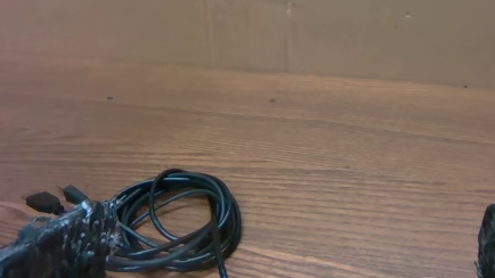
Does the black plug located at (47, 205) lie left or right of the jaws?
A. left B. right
A.
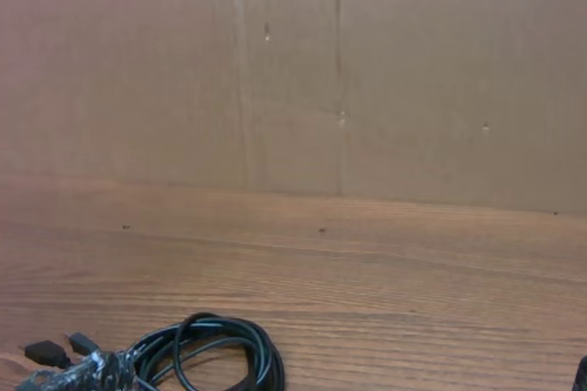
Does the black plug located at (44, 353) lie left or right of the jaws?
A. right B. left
B.
